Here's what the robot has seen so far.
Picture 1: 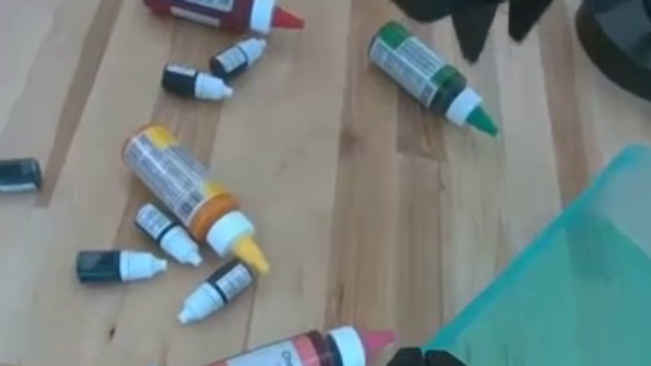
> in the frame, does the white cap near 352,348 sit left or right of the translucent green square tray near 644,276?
left
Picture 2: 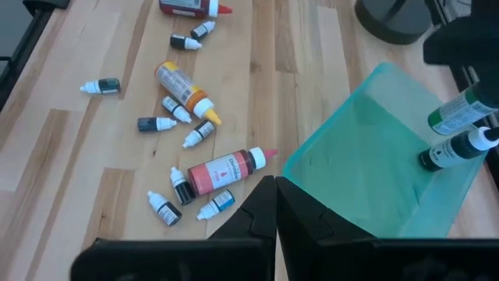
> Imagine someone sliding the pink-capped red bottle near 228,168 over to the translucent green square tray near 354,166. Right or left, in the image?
right
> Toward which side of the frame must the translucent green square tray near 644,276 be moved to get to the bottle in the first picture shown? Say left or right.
left
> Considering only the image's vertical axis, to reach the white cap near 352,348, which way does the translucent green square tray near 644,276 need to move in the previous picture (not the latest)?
down
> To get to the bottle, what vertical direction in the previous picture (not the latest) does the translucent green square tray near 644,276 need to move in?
up
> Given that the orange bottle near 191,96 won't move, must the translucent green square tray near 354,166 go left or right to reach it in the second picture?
left
